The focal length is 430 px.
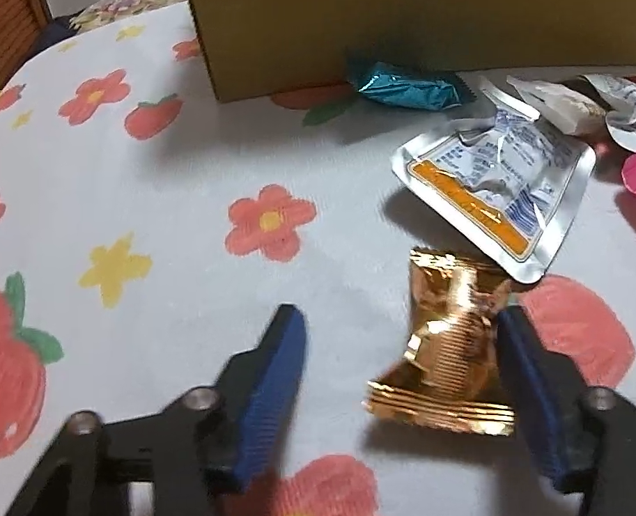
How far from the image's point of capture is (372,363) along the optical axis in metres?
0.12

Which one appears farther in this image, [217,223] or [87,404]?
[217,223]

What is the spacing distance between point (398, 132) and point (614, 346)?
0.401ft

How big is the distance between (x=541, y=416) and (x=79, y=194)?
0.20 meters

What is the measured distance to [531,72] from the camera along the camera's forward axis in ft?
0.64

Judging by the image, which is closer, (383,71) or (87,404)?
(87,404)

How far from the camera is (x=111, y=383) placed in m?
0.13

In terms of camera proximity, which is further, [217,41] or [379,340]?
[217,41]

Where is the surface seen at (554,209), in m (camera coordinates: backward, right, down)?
(-0.138, 0.085, -0.016)

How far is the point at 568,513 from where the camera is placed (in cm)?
8.6

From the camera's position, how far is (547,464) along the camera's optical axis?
68mm

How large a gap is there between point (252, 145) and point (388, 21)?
0.08 metres

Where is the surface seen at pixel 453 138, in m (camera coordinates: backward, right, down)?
(-0.151, 0.050, -0.045)

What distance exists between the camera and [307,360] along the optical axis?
0.412 ft

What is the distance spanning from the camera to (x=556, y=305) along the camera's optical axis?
0.12 metres

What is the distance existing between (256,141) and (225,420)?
0.13 m

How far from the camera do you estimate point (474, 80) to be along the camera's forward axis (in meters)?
0.19

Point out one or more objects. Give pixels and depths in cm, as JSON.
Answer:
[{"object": "floral tablecloth", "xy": [142, 189], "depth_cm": 17.7}]
